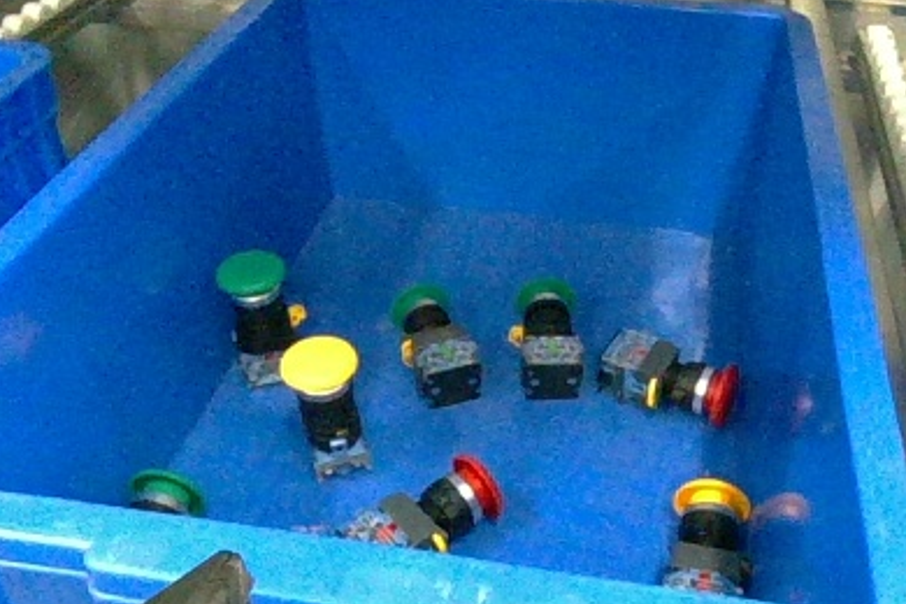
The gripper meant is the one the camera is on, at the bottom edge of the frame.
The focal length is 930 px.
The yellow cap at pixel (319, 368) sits 398 mm from the gripper's fingertips.
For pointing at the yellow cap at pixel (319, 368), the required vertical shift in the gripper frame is down.
